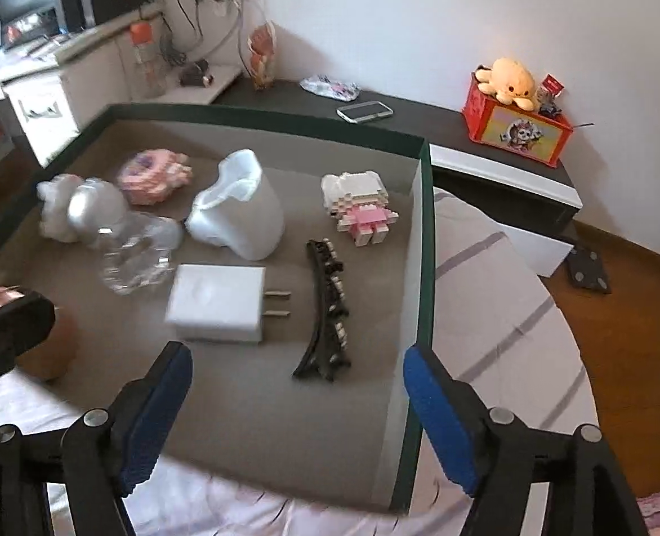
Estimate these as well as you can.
In the comparison between the spot at column 156, row 107 and the spot at column 263, row 402, the closer to the camera is the spot at column 263, row 402.
Looking through the camera, the spot at column 90, row 203 is about 0.186 m away.
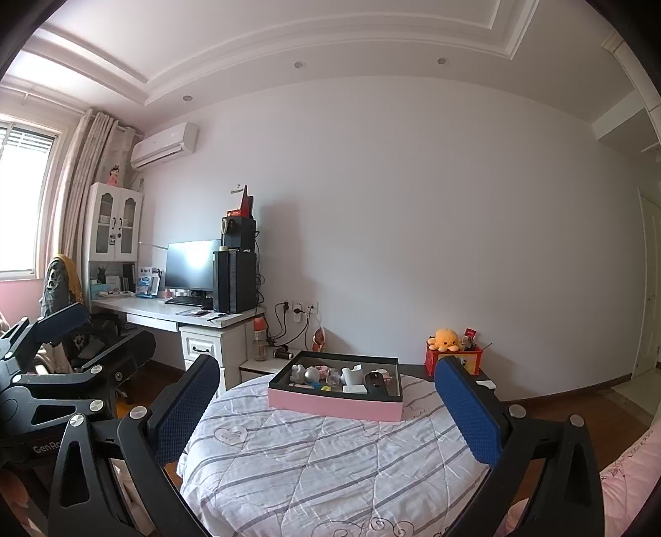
In the comparison between the spot at column 370, row 126 and the spot at column 171, row 190, the closer to the camera is the spot at column 370, row 126.
Looking through the camera, the spot at column 291, row 312 is about 1.682 m away.
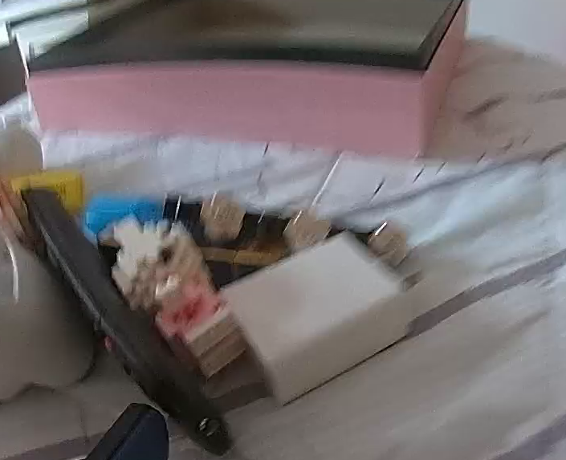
In the comparison between the spot at column 539, row 331 and the spot at column 255, row 458, the closer to the camera is the spot at column 255, row 458.
Looking through the camera, the spot at column 336, row 203 is about 0.221 m away.
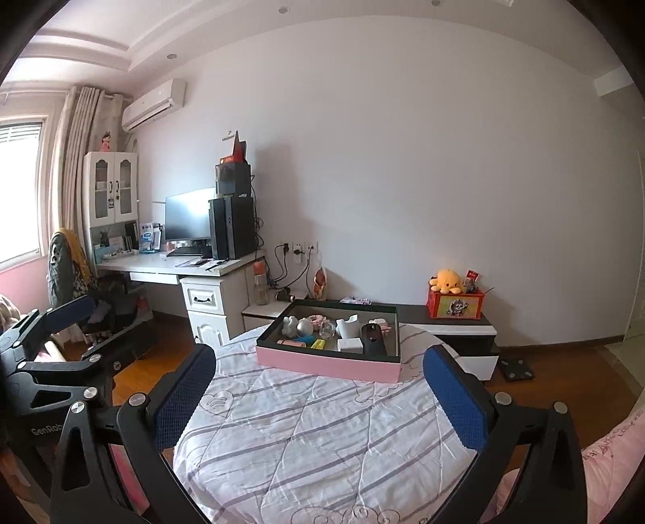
In the comparison between the spot at column 419, row 223 and the spot at column 471, row 428, the closer to the camera is the spot at column 471, row 428.
Looking through the camera, the spot at column 414, row 414 is about 0.328 m away.
